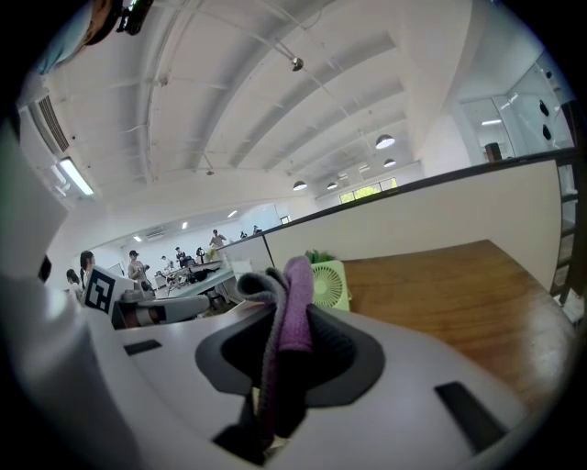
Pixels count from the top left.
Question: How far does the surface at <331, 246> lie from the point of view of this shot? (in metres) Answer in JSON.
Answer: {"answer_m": 0.723}

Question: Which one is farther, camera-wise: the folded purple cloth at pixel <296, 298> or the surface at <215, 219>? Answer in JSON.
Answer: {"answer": "surface at <215, 219>"}

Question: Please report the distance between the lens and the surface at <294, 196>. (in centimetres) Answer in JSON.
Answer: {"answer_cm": 581.3}

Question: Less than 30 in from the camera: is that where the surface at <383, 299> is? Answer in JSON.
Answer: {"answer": true}

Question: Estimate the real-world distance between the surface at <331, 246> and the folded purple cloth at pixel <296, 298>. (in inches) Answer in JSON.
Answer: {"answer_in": 25.6}

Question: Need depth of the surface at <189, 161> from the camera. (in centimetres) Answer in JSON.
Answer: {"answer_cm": 300.9}

